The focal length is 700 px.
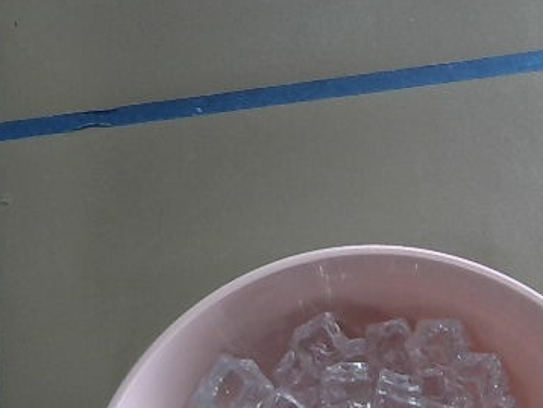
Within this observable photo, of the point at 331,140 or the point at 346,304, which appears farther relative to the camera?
the point at 331,140

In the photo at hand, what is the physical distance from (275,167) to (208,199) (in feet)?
0.12

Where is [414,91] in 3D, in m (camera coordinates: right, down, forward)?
(0.072, -0.056, 0.352)

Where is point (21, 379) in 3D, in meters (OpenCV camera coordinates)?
(-0.121, 0.086, 0.344)

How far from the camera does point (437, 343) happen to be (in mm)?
288

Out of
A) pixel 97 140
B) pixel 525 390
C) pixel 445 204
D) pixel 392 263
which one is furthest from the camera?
pixel 97 140

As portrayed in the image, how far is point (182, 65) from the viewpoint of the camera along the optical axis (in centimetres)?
36.6

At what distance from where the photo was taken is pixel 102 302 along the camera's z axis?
34.7 centimetres

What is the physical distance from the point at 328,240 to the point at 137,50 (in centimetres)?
14.1

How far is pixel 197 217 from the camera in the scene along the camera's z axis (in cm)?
35.0

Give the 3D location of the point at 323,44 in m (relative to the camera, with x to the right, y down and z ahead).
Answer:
(0.027, -0.081, 0.361)

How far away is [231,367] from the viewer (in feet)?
0.95

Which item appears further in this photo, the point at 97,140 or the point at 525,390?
the point at 97,140

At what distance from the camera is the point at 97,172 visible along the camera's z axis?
1.180 ft

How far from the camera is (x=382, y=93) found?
1.158 ft

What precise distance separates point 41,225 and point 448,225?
0.663ft

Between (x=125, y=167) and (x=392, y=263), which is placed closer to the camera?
(x=392, y=263)

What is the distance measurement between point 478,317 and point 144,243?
16.7cm

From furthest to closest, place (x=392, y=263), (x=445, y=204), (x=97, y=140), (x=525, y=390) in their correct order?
(x=97, y=140) → (x=445, y=204) → (x=525, y=390) → (x=392, y=263)

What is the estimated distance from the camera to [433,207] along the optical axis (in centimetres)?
34.0

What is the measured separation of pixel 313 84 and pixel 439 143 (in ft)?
0.23

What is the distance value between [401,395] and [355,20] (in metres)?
0.19

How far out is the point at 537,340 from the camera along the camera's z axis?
0.25 m
